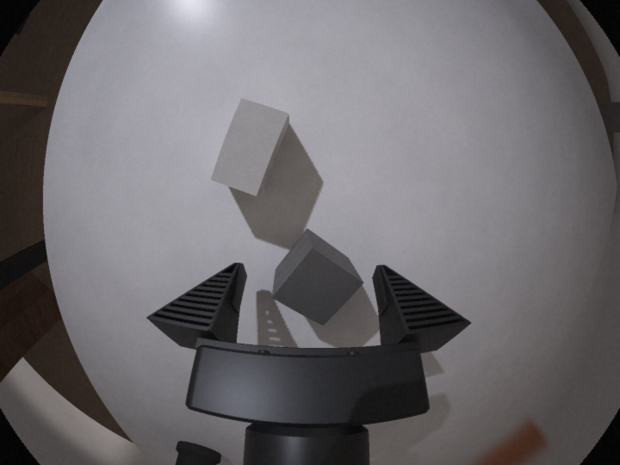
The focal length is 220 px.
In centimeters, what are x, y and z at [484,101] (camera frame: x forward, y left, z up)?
(11.4, -13.8, 10.4)

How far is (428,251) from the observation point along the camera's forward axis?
145mm

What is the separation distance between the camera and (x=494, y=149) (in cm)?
12.6

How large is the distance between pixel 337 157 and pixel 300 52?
0.070 m

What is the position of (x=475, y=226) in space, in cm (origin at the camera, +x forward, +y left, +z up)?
(14.3, -13.3, 0.5)

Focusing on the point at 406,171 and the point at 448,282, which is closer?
the point at 406,171

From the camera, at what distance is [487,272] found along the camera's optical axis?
0.523 feet

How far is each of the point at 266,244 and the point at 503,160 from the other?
0.201 meters

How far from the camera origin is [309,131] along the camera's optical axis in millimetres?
116

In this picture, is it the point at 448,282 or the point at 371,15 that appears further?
the point at 448,282

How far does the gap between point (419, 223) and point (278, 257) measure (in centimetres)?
9.7

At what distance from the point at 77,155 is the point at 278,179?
17.4 centimetres

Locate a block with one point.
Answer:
(315, 278)

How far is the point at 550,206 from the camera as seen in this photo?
0.149 metres

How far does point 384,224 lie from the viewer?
0.136 metres

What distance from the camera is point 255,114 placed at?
9.1cm

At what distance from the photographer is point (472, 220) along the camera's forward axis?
142 mm
